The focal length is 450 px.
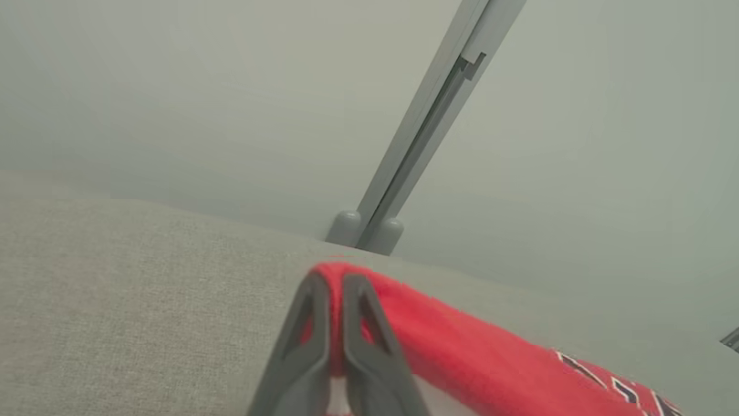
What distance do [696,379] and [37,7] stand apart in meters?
0.766

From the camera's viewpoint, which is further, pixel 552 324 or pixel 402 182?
pixel 402 182

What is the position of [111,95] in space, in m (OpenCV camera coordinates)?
(-0.297, -0.130, 0.509)

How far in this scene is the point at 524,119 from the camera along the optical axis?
64.3cm

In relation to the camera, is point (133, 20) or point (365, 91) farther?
point (365, 91)

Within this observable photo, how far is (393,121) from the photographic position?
602mm

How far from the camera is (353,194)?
65.6cm

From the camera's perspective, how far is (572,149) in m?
0.683

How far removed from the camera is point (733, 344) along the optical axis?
42.30 inches

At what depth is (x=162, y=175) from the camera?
22.74 inches

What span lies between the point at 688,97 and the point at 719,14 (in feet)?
0.362

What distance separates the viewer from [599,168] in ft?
2.331

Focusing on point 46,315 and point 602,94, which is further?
point 602,94

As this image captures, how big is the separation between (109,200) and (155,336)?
136 millimetres

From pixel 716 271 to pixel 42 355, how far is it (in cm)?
111.2

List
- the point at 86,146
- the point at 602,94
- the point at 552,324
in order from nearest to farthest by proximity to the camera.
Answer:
the point at 552,324 → the point at 86,146 → the point at 602,94

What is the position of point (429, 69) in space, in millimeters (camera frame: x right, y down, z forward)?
(72, -169, 572)

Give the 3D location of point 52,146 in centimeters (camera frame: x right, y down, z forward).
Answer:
(-38.7, -7.7, 52.7)

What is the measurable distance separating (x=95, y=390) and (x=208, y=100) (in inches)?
16.34

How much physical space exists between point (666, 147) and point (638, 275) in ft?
0.944

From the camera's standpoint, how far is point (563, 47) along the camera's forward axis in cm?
59.3

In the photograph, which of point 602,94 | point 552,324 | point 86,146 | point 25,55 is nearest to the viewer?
point 552,324

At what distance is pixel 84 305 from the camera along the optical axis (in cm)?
21.8
